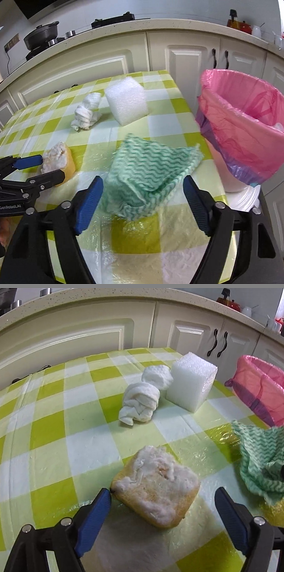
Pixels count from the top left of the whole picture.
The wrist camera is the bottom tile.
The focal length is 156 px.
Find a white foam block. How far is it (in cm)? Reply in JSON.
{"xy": [191, 381], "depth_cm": 18.3}
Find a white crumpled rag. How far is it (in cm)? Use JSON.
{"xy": [141, 402], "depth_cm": 16.9}
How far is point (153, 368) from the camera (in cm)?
16.9
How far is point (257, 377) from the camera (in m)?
0.234
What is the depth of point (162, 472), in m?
0.124
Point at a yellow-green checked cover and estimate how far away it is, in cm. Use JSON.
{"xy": [45, 425], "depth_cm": 17.1}
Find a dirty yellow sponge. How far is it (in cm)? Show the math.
Location: (156, 488)
Opposite edges: (127, 462), (187, 511)
Size in the image = √((187 - 127)² + (511 - 462)²) = 77 px
Actual size ≈ 6.3 cm
Distance = focal length · actual size / size in the image = 156 · 6.3 / 77 = 12.8 cm
